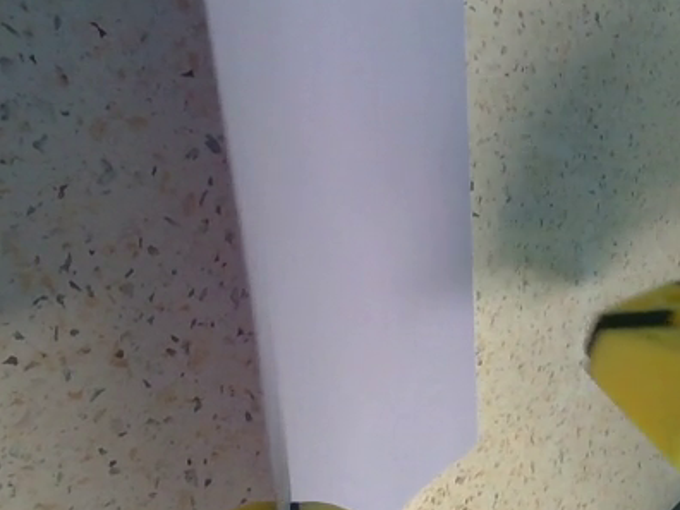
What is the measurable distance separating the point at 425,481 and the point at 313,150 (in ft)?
0.41

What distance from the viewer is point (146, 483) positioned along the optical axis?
5.83 inches

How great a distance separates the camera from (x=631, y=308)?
0.22 m

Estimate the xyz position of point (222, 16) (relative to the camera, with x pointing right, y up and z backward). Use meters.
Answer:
(-0.026, 0.053, -0.149)

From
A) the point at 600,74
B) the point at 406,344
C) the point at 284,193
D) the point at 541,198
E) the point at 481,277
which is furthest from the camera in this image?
the point at 600,74

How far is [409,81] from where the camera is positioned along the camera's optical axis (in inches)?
7.80

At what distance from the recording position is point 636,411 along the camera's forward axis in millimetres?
192

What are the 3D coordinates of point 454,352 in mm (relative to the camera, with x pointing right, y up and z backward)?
(39, -34, -234)

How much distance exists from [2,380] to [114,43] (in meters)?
0.07

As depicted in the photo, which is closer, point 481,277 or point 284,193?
point 284,193

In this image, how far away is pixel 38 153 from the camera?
0.403 feet

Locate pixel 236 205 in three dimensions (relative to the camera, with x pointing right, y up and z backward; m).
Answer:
(-0.025, 0.012, -0.158)

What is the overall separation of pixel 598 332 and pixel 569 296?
85 mm

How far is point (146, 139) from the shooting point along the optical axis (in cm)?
13.9

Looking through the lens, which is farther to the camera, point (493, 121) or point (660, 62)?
point (660, 62)

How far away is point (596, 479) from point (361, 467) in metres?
0.19

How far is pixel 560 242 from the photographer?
27.8cm

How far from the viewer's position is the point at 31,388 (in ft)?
0.41

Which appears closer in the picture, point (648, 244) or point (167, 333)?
point (167, 333)

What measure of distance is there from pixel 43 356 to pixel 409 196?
0.12 m

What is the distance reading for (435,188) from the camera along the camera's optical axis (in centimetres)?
21.3

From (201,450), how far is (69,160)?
0.08 metres

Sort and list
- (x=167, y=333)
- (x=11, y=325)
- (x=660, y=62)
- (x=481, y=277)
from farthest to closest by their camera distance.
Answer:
(x=660, y=62), (x=481, y=277), (x=167, y=333), (x=11, y=325)
